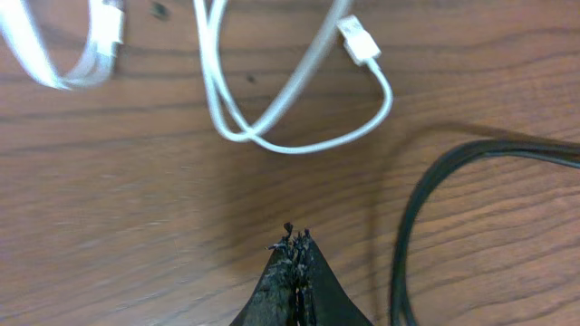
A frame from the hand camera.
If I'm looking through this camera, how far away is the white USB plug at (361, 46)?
16 cm
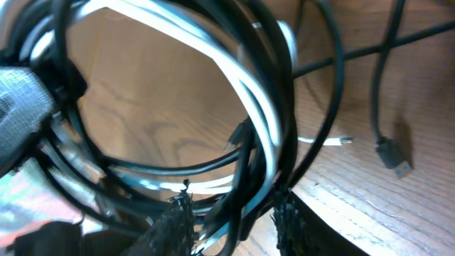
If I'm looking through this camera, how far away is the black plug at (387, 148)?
18 cm
